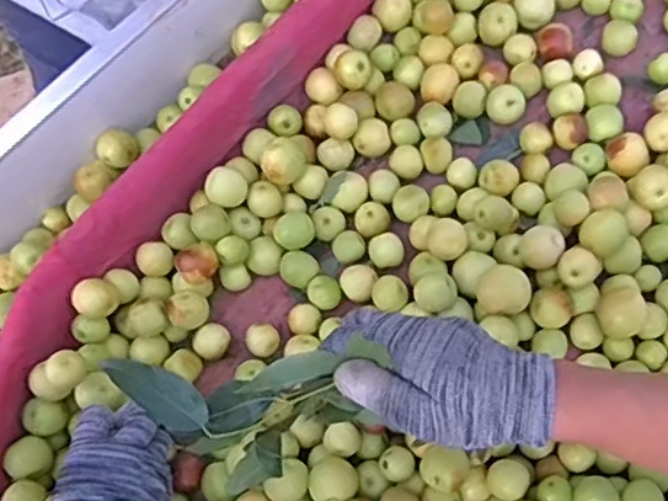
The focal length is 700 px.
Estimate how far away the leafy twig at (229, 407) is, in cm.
38.1
